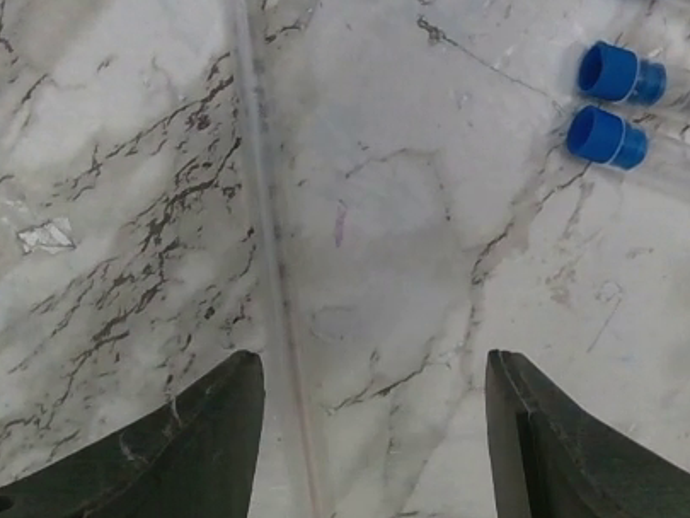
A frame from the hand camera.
distance from camera to the point at column 174, row 418? In centimeters, please.
10.8 cm
Depth of the point at column 43, row 275 from the viewer? In centimeters, please.
17.3 cm
Quick one: depth of the point at column 515, row 150? In centimeters, please.
18.3 cm
Which lies at the greater depth: the point at column 135, row 63 or the point at column 385, row 379?
the point at column 385, row 379
Calculate the distance from the point at column 385, row 379 to the point at column 256, row 133. In centimeters, please.
7.0 cm
